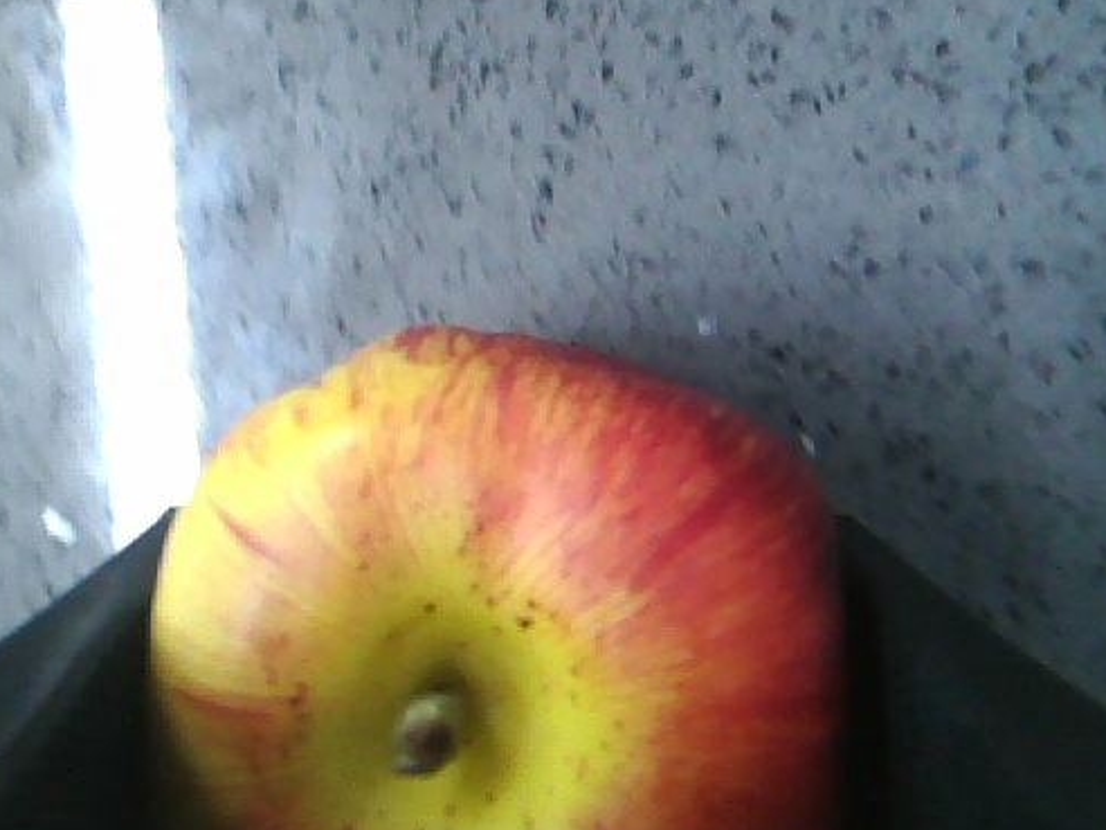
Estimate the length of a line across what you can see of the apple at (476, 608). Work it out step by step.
Actual size ≈ 6.0 cm
Edges: (153, 608), (839, 608)
Size in pixels = 839 − 153 = 686 px
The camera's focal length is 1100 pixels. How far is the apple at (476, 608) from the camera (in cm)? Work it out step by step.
Distance from the camera = focal length × actual size ÷ size in pixels = 1100 × 6.0 ÷ 686 = 9.6 cm
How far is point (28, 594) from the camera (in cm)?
16.7
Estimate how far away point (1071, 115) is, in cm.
14.1
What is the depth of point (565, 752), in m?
0.090
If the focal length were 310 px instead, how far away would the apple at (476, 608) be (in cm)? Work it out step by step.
Distance from the camera = focal length × actual size ÷ size in pixels = 310 × 6.0 ÷ 686 = 2.7 cm
